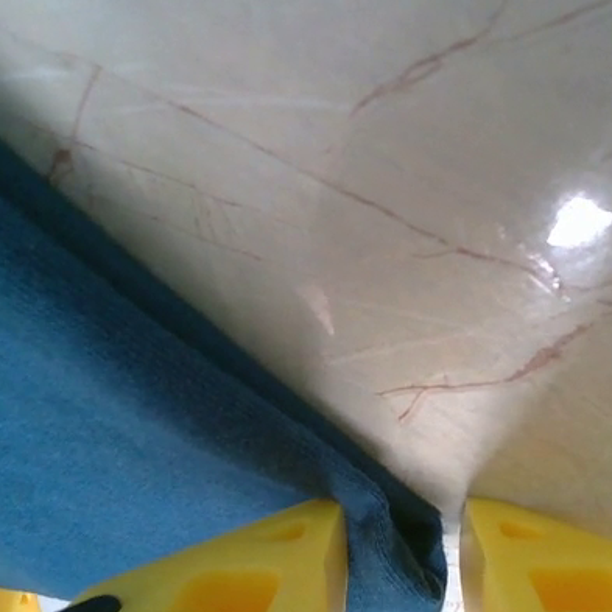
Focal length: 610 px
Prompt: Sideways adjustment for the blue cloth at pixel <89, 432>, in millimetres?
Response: 45mm left

